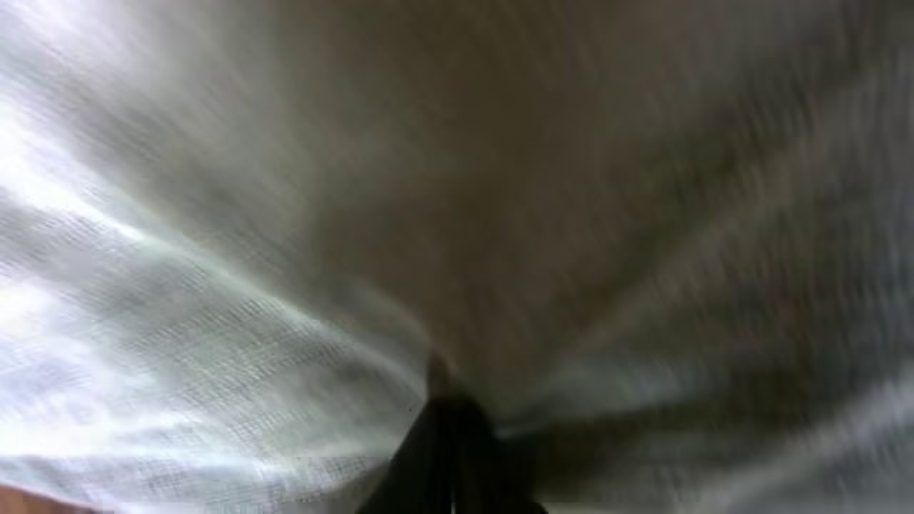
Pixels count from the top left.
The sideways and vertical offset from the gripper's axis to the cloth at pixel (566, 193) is 1.7 centimetres right and 5.1 centimetres up.
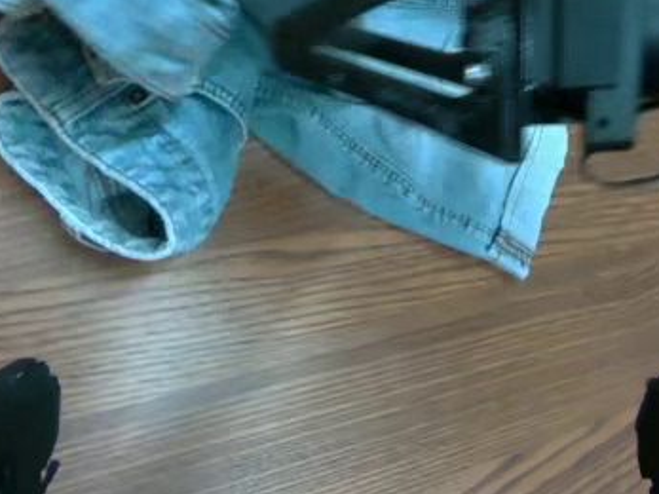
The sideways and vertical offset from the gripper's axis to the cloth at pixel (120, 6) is 9.5 centimetres left and 2.4 centimetres up.
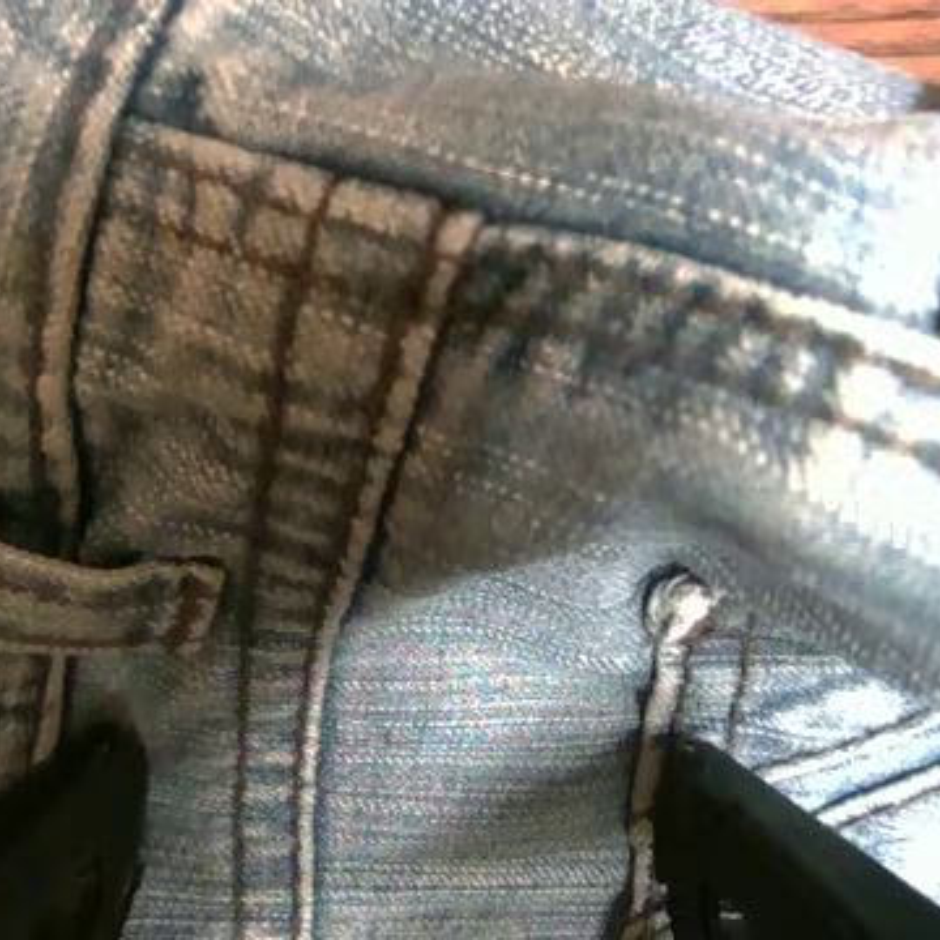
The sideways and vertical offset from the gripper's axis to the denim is 0.2 centimetres left and 4.3 centimetres up.
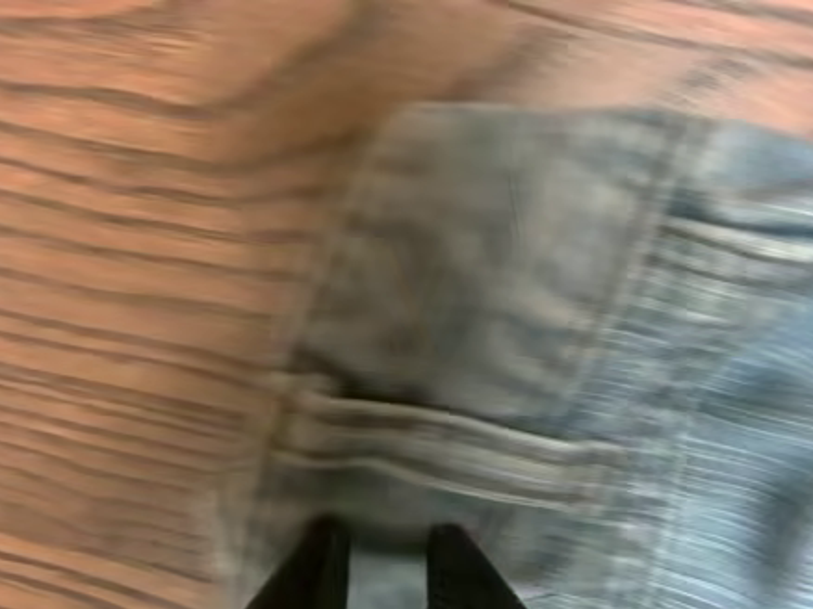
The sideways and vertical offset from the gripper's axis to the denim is 4.6 centimetres right and 1.7 centimetres up.
